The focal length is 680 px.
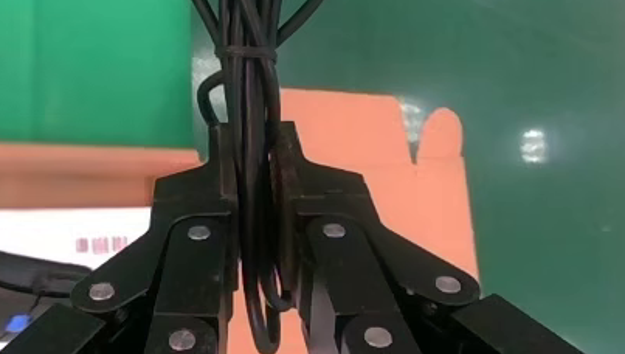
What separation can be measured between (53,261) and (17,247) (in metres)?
0.021

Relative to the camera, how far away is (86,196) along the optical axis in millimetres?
368

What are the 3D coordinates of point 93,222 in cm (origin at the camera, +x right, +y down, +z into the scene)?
(-12.3, 2.6, 37.0)

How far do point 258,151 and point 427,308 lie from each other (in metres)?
0.055

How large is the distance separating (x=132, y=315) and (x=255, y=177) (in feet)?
0.170

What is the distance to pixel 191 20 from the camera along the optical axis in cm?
46.5

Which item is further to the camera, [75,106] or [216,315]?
[75,106]

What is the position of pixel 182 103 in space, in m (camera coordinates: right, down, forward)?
(-0.089, -0.050, 0.449)

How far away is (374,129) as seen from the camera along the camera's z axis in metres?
0.437

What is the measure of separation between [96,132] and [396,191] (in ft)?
0.622

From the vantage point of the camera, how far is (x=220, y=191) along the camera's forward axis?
0.132m

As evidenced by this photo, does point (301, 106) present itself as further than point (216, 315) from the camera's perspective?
Yes

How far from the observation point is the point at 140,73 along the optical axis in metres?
0.429

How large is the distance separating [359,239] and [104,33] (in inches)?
13.65

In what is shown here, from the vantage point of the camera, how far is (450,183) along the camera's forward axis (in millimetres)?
464

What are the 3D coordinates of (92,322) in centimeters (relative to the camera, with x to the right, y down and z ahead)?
(-3.1, 2.1, 9.3)

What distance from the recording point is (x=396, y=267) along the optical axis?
0.366 ft

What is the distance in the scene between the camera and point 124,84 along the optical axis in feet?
1.379

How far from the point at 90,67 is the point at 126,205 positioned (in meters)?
0.091

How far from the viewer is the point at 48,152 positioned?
331 mm
